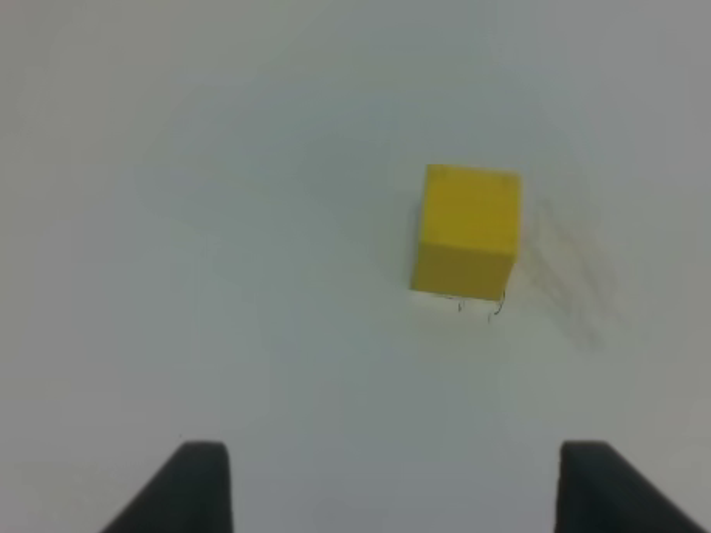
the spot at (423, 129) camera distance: 38.2 cm
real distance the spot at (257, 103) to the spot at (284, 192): 4.7 cm
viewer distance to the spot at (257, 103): 38.7 cm
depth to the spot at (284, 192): 36.5 cm
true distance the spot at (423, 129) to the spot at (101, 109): 13.1 cm
